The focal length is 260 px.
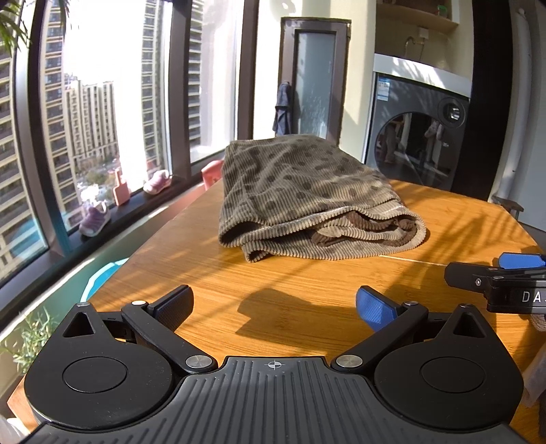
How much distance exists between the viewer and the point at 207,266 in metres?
0.22

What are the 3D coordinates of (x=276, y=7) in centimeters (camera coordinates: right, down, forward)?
(1.7, -140.8, 121.0)

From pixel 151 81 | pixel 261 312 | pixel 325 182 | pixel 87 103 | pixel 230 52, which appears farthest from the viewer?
pixel 230 52

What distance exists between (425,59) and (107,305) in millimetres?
2460

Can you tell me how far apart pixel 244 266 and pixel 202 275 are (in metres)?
0.04

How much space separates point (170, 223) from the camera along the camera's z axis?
0.28 meters

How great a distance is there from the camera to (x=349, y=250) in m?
0.24

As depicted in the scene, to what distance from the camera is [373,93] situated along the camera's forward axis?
127.6cm

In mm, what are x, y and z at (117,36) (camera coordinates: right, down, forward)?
(-570, -688, 604)

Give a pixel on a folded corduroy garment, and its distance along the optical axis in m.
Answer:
[307, 202], 0.245 m

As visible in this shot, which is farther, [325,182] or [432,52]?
[432,52]

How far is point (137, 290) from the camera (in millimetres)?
189

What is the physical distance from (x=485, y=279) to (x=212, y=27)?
168.4 cm

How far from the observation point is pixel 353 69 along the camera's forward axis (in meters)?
1.29

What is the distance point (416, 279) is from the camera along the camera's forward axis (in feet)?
0.67

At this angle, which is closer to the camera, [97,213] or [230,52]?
[97,213]

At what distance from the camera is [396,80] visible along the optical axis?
3.892 feet

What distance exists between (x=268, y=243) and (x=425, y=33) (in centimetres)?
240.4
